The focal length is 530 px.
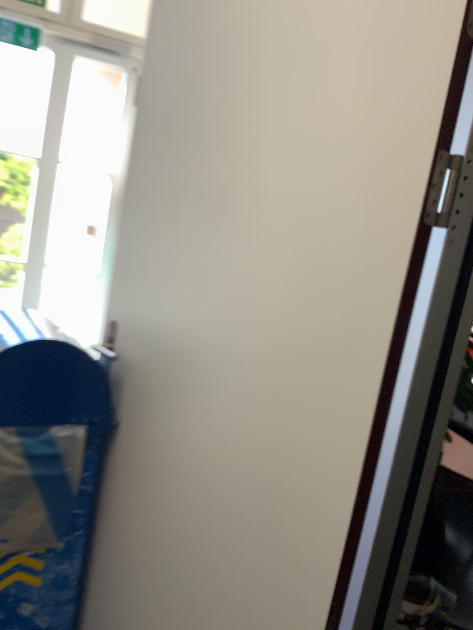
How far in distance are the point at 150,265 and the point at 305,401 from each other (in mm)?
605

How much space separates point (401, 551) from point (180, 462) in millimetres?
531

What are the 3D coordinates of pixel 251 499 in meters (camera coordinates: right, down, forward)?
(0.03, 0.38, 1.10)

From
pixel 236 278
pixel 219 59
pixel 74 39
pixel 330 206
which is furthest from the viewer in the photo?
pixel 74 39

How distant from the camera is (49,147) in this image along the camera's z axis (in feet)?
12.9

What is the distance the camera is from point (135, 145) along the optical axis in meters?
1.48

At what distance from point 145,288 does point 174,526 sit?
0.60 m

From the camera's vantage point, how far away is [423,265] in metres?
0.91

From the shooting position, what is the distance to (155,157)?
4.61 ft

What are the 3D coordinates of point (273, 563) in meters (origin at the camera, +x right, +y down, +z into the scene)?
(0.07, 0.49, 1.04)

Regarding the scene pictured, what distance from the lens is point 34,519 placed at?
1416 millimetres

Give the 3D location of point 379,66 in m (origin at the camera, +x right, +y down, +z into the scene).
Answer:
(0.24, -0.43, 0.92)

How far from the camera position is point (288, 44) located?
1.08m

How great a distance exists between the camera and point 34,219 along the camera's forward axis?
3.97m

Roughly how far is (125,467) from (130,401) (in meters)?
0.18

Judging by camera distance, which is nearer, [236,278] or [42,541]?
[236,278]

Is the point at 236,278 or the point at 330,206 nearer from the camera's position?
the point at 330,206

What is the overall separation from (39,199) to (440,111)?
364 centimetres

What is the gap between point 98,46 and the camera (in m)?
3.89

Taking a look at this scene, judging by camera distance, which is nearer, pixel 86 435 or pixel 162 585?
pixel 162 585

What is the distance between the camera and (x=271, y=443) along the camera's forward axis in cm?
106

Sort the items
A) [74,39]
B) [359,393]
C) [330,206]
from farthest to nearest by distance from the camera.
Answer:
[74,39]
[330,206]
[359,393]

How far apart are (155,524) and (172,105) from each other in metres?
1.06
